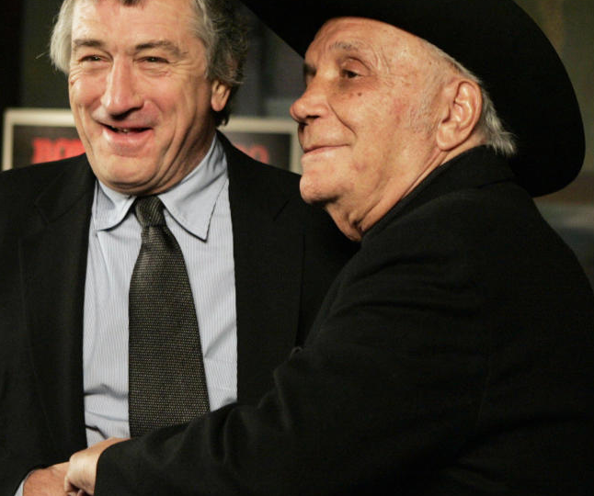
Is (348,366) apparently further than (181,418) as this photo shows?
No

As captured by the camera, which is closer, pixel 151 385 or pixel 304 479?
pixel 304 479

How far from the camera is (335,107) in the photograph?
1.52 metres

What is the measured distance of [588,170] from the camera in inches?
218

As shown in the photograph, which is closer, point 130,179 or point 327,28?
point 327,28

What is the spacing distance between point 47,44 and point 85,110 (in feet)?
12.7

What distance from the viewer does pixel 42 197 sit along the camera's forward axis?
75.9 inches

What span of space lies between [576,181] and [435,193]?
4304 millimetres

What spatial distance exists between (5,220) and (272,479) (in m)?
0.86

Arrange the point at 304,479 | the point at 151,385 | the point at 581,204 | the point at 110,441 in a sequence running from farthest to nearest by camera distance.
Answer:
the point at 581,204
the point at 151,385
the point at 110,441
the point at 304,479

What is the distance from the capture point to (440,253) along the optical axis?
1.27 metres

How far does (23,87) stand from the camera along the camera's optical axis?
5639 mm

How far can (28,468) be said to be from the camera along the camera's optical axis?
5.44 feet

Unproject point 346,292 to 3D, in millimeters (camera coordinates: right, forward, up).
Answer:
(59, 1324, -54)

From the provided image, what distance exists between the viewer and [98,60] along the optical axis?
189 cm

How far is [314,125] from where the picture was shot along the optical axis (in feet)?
5.06

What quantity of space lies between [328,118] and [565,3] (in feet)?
14.3

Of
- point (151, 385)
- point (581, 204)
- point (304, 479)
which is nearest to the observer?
point (304, 479)

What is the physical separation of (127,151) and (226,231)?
0.74 feet

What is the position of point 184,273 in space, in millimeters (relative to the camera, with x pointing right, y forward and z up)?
(-192, 1856, -43)

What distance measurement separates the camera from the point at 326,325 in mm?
1302

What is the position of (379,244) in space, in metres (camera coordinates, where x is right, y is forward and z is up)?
(0.10, 1.33, 0.00)

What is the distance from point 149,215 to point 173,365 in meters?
0.30
